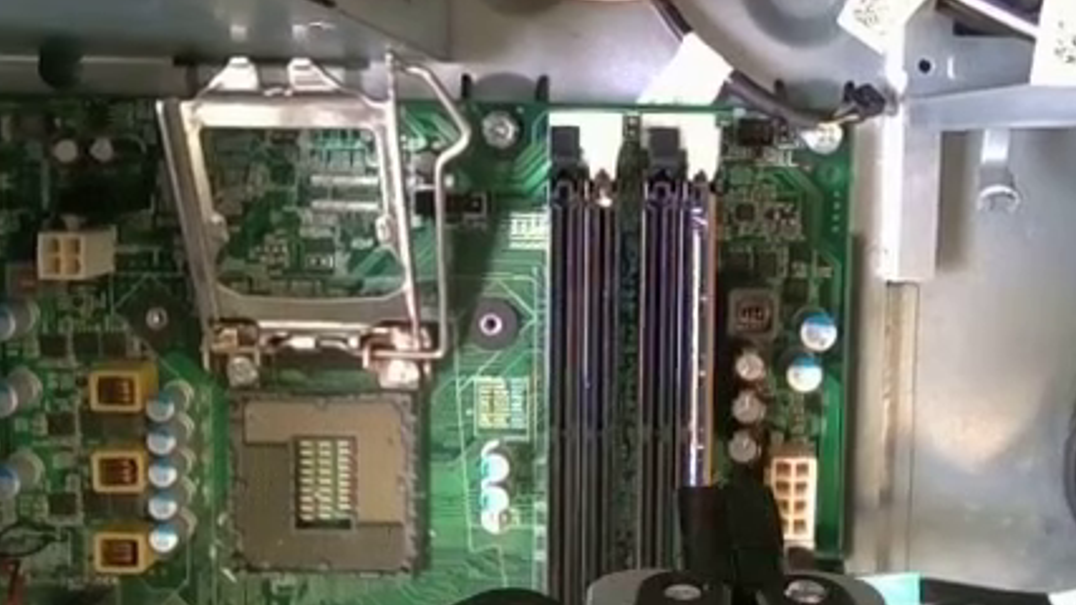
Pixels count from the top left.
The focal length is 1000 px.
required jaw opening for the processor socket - 4.1cm.
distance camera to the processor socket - 22.6cm.
